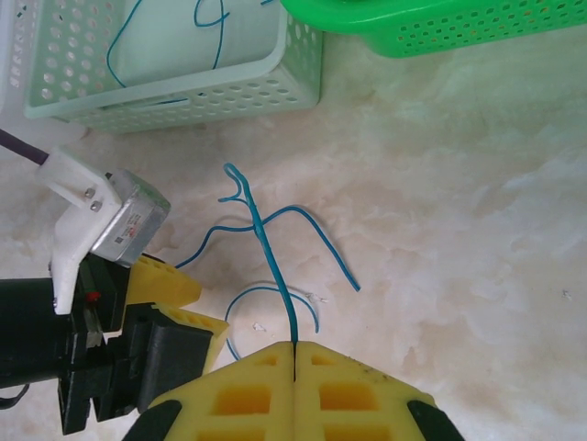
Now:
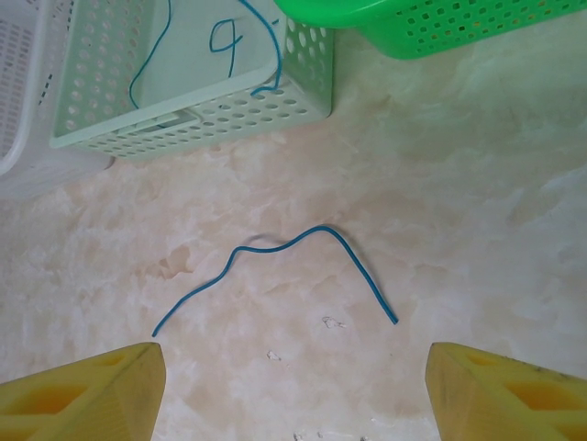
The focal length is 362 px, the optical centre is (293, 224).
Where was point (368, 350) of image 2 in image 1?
[346, 322]
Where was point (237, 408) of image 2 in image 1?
hidden
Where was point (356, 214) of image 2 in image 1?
[339, 200]
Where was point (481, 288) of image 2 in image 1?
[446, 270]
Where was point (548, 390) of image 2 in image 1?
on the gripper
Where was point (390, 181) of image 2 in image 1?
[372, 171]
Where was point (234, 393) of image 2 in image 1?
[220, 361]
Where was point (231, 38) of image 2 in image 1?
[219, 13]
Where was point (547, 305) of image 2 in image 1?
[499, 286]
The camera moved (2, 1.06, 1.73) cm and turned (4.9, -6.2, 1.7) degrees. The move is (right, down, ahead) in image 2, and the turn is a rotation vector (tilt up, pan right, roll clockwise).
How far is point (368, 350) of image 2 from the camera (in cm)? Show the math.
Same point in image 1: (346, 322)
Lens distortion: small
Corrected for the turn = (346, 322) rotated by (-4.9, 6.2, -1.7) degrees = (392, 357)
Parallax in x = 392 - 368 = 24 px
Pixels from centre = 392 - 293 = 99 px
Depth = (focal length * move right - pixels from centre * move ahead) / parallax = (362 * 2 - 99 * 1.73) / 24 = (724 - 171.27) / 24 = 552.73 / 24 = 23.0 cm
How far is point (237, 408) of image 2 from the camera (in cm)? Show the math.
Same point in image 1: hidden, so can't triangulate
Depth by eye ≈ 26.1 cm
